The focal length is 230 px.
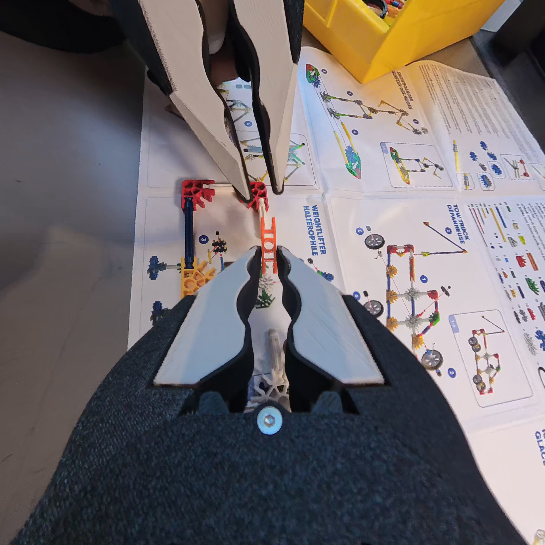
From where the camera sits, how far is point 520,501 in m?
0.146

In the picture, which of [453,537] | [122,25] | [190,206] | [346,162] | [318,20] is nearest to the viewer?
[453,537]

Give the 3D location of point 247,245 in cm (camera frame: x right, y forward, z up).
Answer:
(-1.9, 16.9, 2.0)

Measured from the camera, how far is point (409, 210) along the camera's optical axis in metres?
0.208

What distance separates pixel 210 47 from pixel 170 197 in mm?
97

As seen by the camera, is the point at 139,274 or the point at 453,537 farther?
the point at 139,274

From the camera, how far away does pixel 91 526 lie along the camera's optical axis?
0.038 metres

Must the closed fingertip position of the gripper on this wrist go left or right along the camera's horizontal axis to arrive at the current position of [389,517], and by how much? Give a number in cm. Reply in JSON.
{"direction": "right", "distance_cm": 2.0}

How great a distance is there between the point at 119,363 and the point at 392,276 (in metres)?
0.185

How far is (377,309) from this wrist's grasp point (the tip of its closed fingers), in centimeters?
9.1

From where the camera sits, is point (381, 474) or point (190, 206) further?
point (190, 206)

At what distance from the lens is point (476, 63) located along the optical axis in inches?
12.30

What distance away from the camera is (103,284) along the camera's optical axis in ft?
0.468

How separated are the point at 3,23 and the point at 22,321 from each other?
241 millimetres

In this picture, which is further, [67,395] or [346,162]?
[346,162]

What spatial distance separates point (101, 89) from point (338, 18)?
0.226 metres

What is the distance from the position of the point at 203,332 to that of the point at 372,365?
2.15 inches

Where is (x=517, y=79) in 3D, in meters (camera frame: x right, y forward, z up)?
(0.344, 0.320, 0.271)

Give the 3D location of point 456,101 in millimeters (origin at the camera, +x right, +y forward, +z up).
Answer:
(217, 270, 202)

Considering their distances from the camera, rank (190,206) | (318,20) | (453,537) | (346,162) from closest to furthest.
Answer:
(453,537) → (190,206) → (346,162) → (318,20)

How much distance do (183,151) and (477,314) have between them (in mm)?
272

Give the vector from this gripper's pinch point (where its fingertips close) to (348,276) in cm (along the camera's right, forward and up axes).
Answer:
(5.8, 2.3, -1.8)

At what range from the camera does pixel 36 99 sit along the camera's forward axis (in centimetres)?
17.2

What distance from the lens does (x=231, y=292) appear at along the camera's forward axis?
0.096 m

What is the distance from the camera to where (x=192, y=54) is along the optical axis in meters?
0.110

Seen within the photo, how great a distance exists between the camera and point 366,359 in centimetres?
6.9

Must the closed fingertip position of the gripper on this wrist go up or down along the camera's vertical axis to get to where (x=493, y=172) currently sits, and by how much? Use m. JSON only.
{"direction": "up", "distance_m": 0.093}
